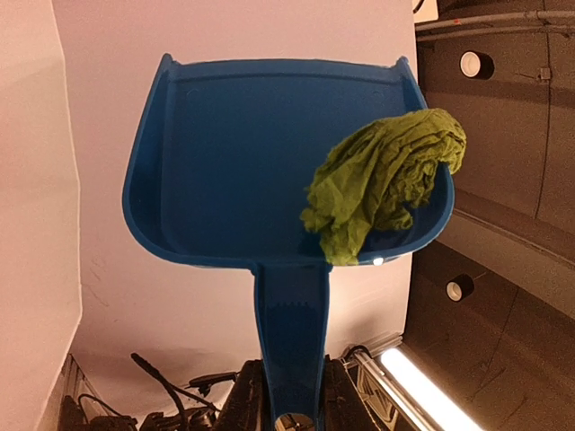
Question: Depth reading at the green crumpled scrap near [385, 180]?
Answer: The green crumpled scrap near [385, 180] sits about 9.6 centimetres away.

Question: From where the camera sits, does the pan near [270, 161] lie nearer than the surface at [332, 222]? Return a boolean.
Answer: False

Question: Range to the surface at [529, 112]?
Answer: Maybe 187.9 centimetres.

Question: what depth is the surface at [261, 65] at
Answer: It's roughly 14.4 centimetres from the lens.

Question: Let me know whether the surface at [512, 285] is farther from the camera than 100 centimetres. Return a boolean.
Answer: True

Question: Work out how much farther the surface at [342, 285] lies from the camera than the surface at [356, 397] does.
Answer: The gap is 72.0 centimetres.

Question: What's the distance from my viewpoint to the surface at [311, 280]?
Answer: Roughly 8.5 centimetres from the viewpoint.

